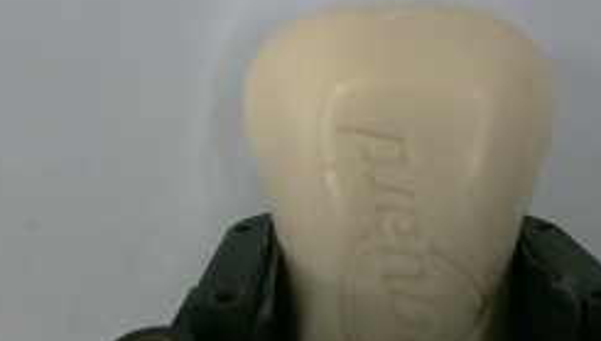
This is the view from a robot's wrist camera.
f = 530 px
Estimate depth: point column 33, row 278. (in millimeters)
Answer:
approx. 126mm
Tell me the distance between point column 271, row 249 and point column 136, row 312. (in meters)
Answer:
approx. 0.053m
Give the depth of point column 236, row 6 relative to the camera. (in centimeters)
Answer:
approx. 11.6cm
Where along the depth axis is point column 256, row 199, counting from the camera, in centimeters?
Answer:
approx. 11.9cm
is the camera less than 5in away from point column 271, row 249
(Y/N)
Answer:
Y
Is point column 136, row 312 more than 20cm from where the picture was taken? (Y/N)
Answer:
N
